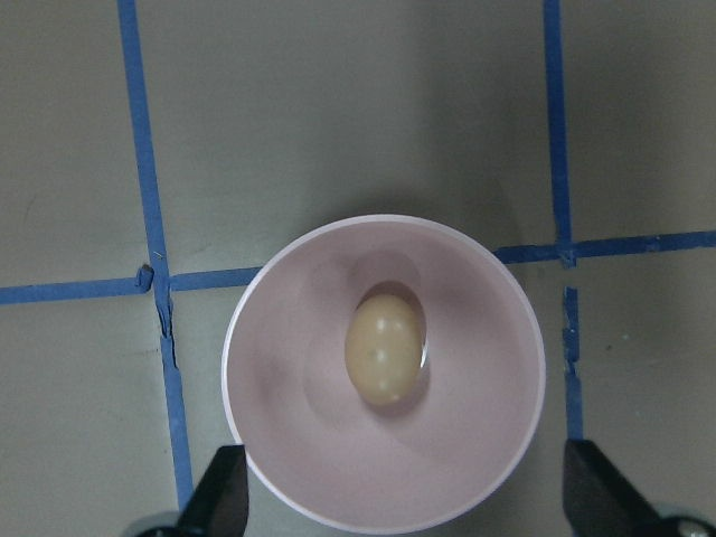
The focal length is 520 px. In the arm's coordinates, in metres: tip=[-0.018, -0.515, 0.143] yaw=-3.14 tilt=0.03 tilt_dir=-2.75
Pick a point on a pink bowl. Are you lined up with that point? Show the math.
Pink bowl: at (404, 469)
Going straight down, the gripper lands at: (379, 361)
Error right in the picture ≈ 0.013 m
Error up in the picture ≈ -0.058 m
Picture right, in the arm's axes = (cos(yaw), sin(yaw)) = (cos(-3.14), sin(-3.14)) = (-1.000, -0.002)
Picture up, in the arm's axes = (-sin(yaw), cos(yaw)) = (0.002, -1.000)
Move = error right × picture right + error up × picture up = 0.013 × (-1.000, -0.002) + (-0.058) × (0.002, -1.000) = (-0.013, 0.058) m
New position = tip + move = (-0.018, -0.515) + (-0.013, 0.058) = (-0.031, -0.457) m
Length of the move = √((-0.013)² + 0.058²) = 0.059 m
Lined up (within 0.02 m)? 0.059 ≥ 0.02, so no
